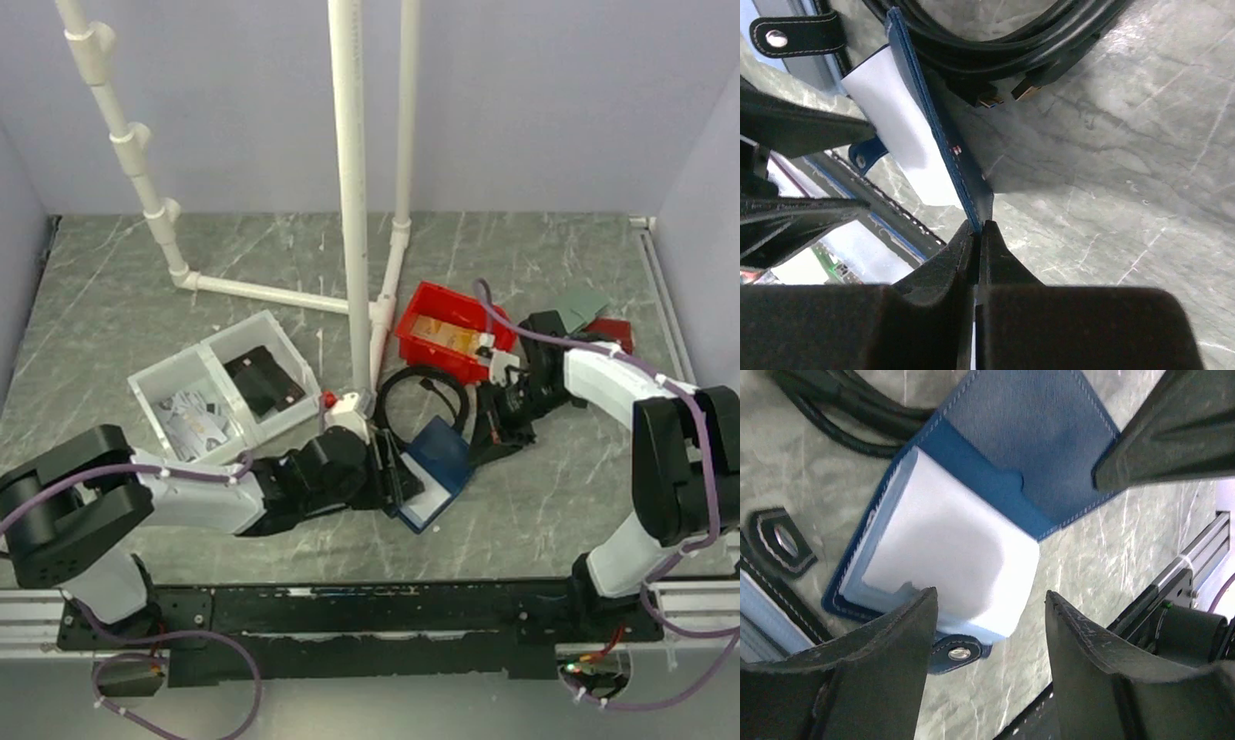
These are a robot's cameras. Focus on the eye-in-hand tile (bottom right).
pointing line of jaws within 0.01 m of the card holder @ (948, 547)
No.
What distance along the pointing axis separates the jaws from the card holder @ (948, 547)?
0.021 m.
